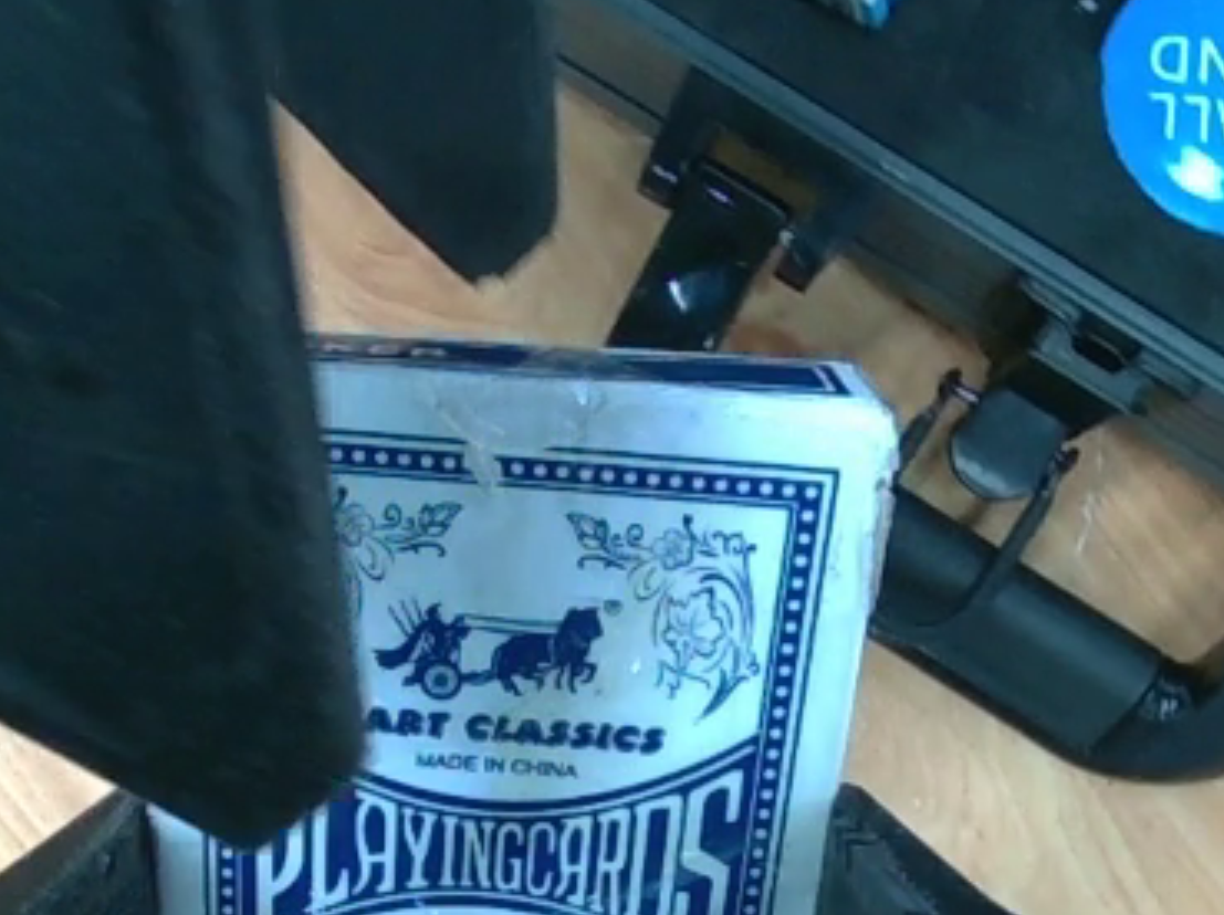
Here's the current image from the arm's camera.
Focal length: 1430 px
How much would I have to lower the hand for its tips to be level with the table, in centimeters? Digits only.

12.4

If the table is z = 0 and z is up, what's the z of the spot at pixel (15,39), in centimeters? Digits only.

21.4

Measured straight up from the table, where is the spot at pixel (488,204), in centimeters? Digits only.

11.6

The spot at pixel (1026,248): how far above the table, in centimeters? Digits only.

5.3

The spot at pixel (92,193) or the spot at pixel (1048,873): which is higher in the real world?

spot at pixel (92,193)

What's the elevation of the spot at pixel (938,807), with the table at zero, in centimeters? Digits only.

0.0

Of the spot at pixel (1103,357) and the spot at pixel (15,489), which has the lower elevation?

spot at pixel (1103,357)

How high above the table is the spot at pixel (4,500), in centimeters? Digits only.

19.8

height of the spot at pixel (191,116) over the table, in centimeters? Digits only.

21.3

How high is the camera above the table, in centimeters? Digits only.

27.3

